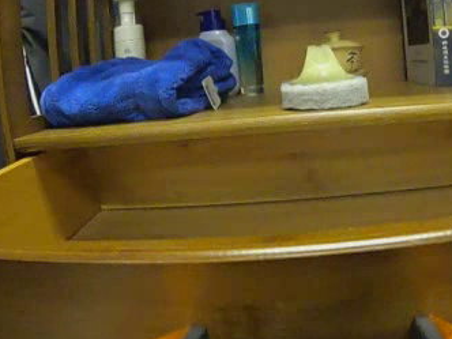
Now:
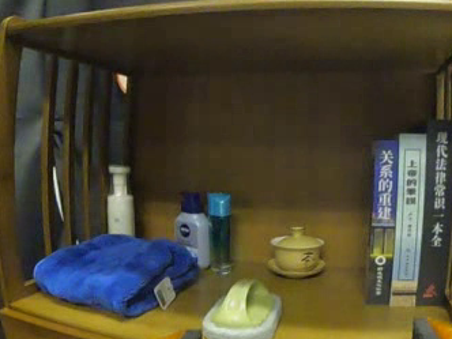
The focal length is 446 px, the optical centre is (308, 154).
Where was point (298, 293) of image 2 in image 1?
hidden
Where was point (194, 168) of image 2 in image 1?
out of view
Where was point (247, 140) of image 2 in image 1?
out of view
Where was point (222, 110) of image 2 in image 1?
out of view
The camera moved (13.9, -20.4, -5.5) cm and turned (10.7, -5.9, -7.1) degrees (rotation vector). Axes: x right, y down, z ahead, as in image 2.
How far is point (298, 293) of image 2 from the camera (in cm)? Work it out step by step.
In image 1: hidden, so can't triangulate
Depth ≈ 61.4 cm
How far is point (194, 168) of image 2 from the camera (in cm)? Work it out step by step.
In image 1: out of view, so can't triangulate
Depth ≈ 79.5 cm
